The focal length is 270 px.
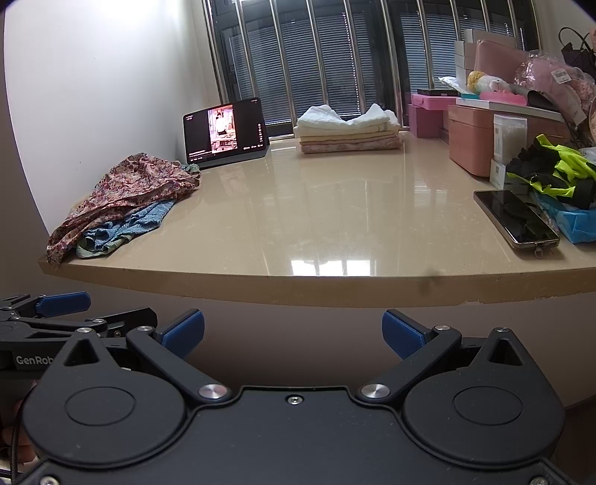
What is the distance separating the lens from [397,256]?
0.927ft

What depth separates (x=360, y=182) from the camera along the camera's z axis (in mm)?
486

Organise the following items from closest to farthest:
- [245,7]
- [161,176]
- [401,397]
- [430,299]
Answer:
[401,397] → [430,299] → [161,176] → [245,7]

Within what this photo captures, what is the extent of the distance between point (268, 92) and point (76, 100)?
70.9 centimetres

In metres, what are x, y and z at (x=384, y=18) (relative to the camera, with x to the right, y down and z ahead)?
(0.316, -0.779, 0.694)

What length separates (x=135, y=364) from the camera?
0.243 feet

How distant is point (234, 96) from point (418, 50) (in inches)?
29.71

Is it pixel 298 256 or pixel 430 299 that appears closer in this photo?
pixel 430 299

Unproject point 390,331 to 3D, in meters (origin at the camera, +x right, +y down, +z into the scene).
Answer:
(0.045, 0.041, 0.119)

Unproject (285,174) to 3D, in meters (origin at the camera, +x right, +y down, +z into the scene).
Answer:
(-0.017, -0.149, 0.597)

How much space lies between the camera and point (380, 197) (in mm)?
417

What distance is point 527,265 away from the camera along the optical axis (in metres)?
0.219

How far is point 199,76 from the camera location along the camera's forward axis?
3.246ft

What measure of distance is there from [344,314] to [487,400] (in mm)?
242

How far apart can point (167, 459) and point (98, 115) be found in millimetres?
822

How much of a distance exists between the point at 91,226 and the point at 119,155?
0.321 m

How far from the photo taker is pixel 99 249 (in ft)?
1.373

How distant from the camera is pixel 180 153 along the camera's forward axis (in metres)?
0.938

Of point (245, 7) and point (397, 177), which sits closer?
point (397, 177)

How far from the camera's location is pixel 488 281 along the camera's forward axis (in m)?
0.228

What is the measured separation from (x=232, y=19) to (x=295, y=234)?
1.025 m

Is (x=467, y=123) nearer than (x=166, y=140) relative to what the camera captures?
Yes

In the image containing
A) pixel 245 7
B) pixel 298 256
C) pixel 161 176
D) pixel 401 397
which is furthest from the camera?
pixel 245 7
